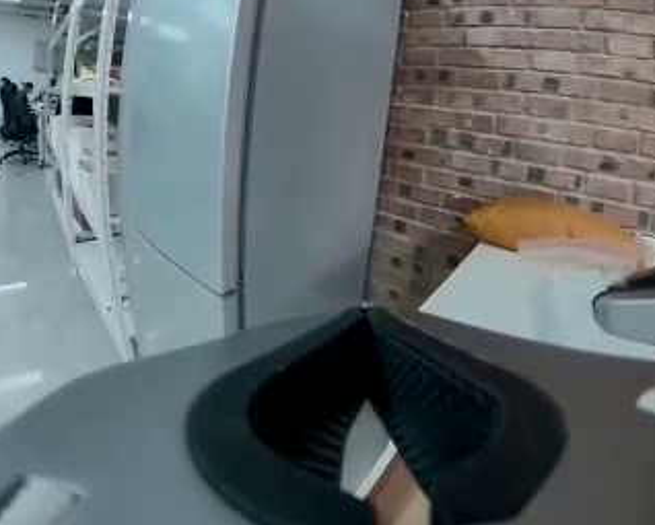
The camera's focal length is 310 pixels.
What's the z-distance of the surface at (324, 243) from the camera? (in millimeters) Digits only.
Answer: 750
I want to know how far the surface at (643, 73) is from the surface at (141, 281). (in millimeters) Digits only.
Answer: 1343
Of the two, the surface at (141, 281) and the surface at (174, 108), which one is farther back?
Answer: surface at (141, 281)
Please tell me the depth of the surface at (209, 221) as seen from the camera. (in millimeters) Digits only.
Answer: 489
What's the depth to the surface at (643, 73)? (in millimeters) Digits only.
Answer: 404
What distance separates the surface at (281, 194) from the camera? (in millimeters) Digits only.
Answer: 568
